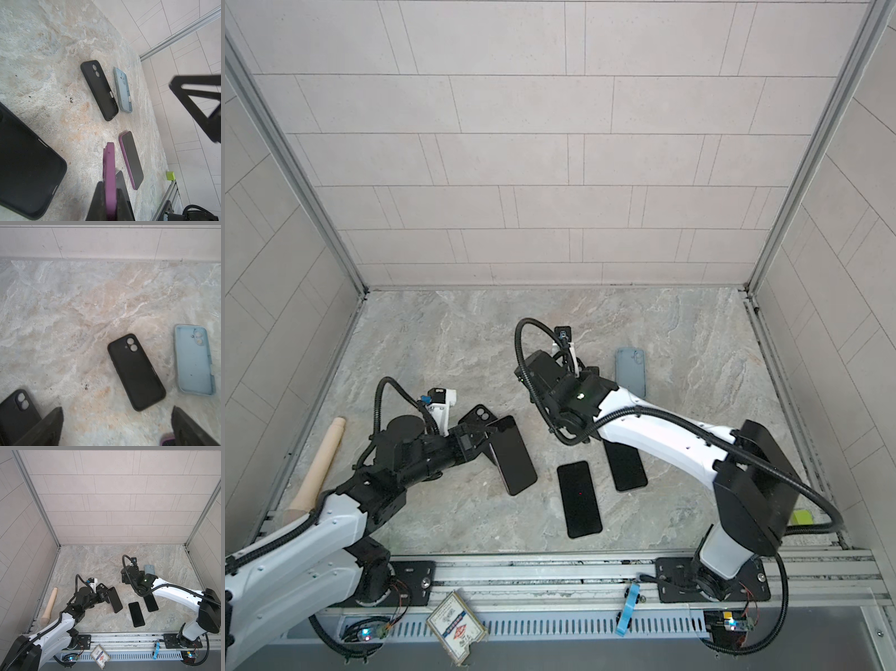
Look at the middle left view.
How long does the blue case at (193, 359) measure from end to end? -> About 15.2cm.
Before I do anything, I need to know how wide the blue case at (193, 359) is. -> About 8.1cm.
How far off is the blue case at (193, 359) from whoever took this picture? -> About 27.8cm.
